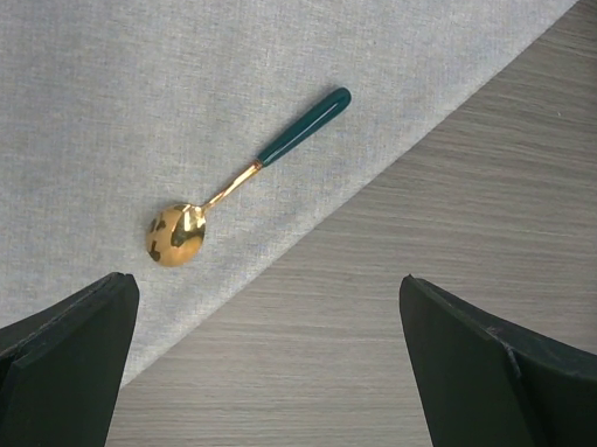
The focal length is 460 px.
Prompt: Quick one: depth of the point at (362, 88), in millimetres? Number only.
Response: 353

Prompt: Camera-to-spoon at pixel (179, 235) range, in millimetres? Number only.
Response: 304

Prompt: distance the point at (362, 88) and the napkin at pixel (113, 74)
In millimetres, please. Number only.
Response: 180

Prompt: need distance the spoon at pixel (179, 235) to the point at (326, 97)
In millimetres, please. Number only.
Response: 148

